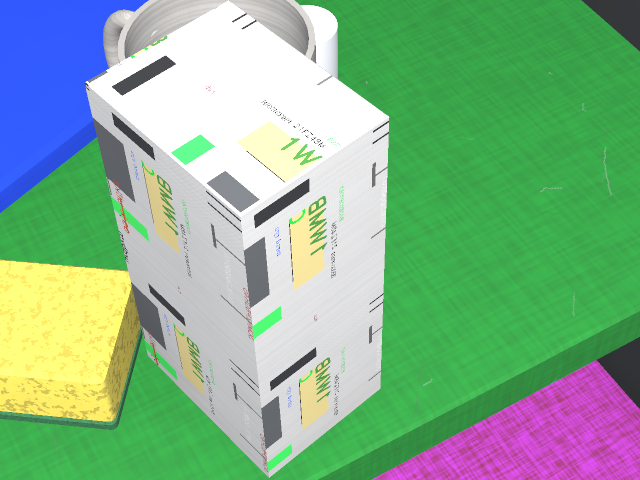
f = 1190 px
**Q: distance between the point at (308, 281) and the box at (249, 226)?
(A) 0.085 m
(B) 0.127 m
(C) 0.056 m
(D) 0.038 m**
(C)

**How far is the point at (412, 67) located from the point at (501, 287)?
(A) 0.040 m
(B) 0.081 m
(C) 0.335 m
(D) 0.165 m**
(D)

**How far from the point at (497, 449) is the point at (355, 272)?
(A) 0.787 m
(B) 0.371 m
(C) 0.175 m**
(A)

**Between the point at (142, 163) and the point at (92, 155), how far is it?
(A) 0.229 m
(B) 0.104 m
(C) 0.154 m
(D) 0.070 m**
(A)

